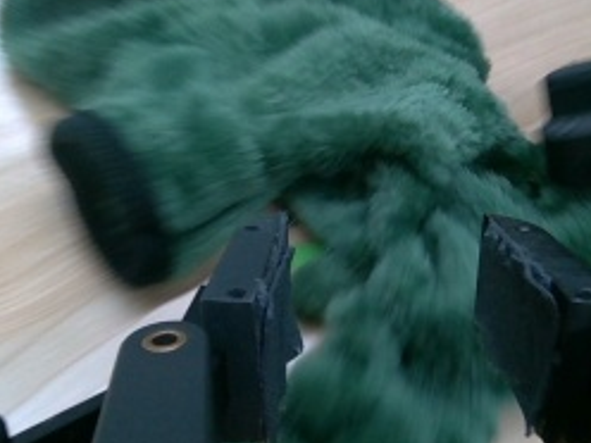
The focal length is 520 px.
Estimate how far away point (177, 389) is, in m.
0.062
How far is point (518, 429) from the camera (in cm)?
15.0
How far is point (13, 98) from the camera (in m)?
0.170
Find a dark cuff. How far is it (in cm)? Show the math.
Position in the image: (108, 208)
Opposite edges: (72, 113), (150, 281)
Apparent span = sqrt((150 - 72)^2 + (281 - 113)^2) = 185 px
Physical span ≈ 4.9 cm
Depth = focal length * physical span / apparent span = 520 * 4.9 / 185 = 13.8 cm
